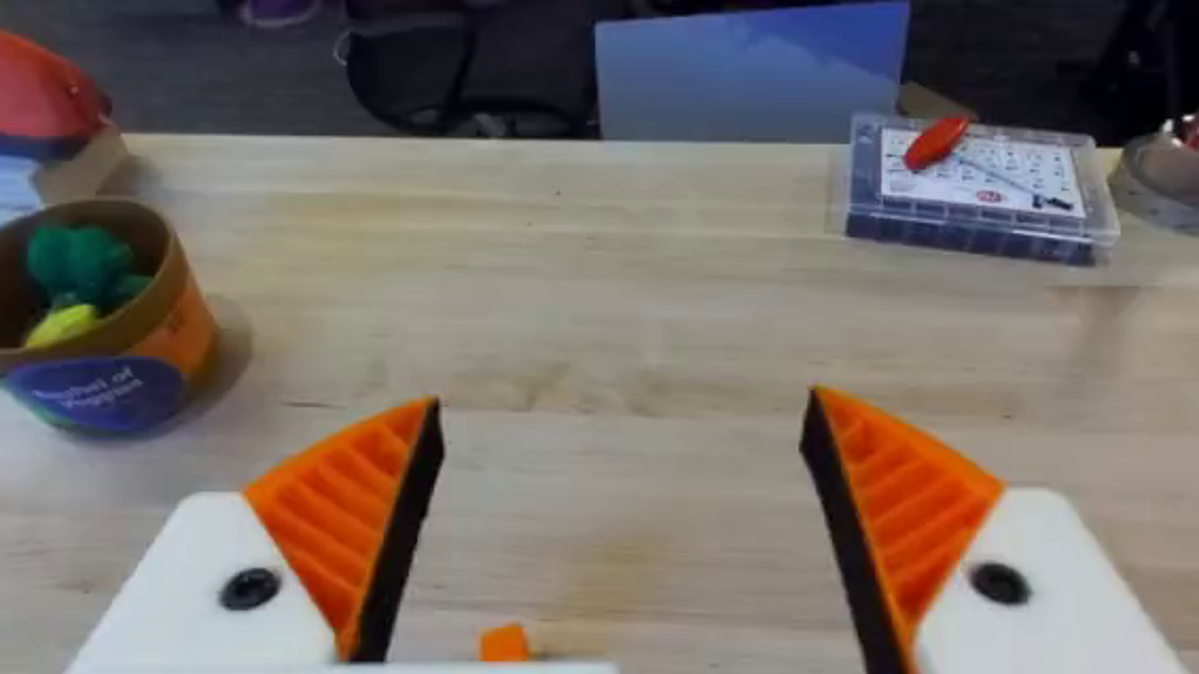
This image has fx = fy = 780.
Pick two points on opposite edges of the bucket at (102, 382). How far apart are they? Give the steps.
Real size ≈ 15.5 cm
Edge pixels: (27, 217), (120, 433)
Size in pixels = √((120 − 27)² + (433 − 217)²) = 235 px
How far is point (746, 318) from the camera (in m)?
0.56
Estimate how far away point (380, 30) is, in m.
1.42
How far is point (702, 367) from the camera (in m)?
0.53
